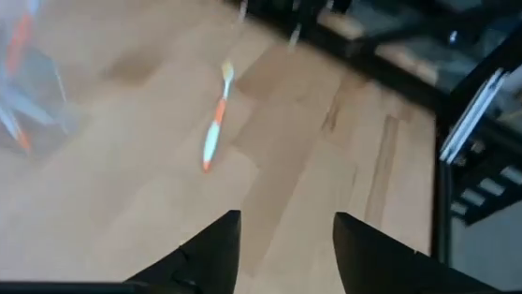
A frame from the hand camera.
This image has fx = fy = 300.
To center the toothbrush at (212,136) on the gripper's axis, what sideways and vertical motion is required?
left by 0.068 m and down by 0.032 m

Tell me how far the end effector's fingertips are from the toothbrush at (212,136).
approx. 0.282 m

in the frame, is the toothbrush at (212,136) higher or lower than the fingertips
higher

